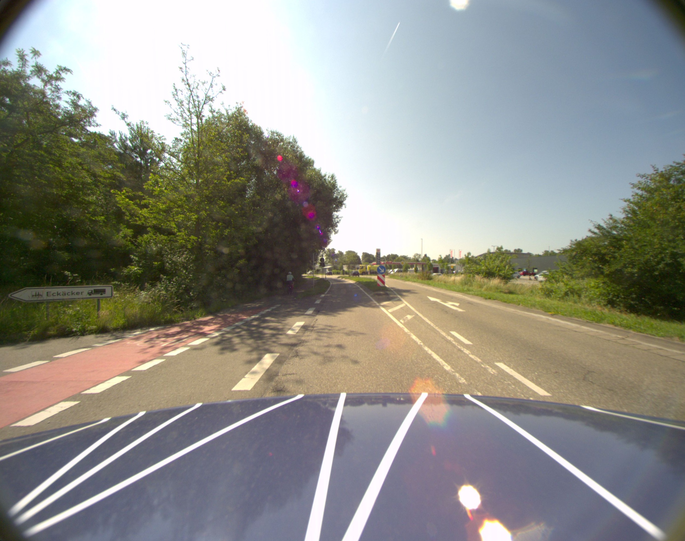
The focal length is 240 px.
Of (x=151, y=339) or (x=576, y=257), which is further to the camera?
(x=576, y=257)

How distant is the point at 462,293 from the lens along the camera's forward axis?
50.7 ft

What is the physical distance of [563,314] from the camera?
8226mm

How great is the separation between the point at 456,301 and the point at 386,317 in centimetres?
602

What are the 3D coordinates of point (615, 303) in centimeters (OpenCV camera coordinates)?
(1002, 111, 887)

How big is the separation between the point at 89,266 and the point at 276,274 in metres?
12.2

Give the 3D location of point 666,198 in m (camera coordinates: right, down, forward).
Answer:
(9.57, -2.22, 7.13)

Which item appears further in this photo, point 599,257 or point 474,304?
point 474,304

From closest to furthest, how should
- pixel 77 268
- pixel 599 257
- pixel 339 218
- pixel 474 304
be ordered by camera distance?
pixel 599 257
pixel 474 304
pixel 77 268
pixel 339 218

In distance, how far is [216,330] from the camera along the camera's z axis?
24.5ft

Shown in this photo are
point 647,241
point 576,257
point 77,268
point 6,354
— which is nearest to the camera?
point 6,354

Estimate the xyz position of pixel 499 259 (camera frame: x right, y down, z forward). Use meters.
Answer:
(15.96, -1.37, 24.62)

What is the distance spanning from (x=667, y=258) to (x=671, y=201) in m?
1.81

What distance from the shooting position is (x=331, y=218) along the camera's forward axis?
77.5 feet

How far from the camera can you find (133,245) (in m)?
14.9

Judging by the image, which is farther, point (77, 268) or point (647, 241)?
point (77, 268)

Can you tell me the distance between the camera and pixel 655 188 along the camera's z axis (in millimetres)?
7313

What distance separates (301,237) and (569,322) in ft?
66.4

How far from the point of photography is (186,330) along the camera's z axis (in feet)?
24.2

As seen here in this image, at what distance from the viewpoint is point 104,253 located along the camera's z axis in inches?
524

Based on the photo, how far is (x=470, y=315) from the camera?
8865mm

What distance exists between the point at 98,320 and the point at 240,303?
702 centimetres

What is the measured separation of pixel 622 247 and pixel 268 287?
21786mm
